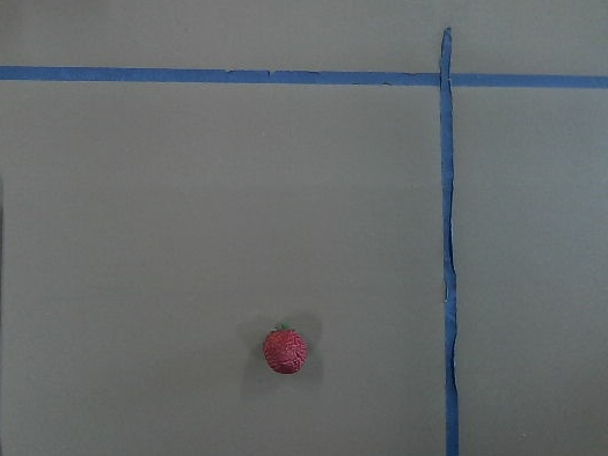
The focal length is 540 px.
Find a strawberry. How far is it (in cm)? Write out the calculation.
Position in the image: (285, 347)
Endpoints: (268, 334), (302, 368)
Size in the image = √((302 − 268)² + (368 − 334)²) = 48 px
True size ≈ 3.2 cm
Distance = focal length × true size ÷ size in the image = 540 × 3.2 ÷ 48 = 36.0 cm
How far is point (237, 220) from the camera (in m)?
0.39
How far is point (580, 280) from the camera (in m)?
0.42
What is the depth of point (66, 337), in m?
0.38
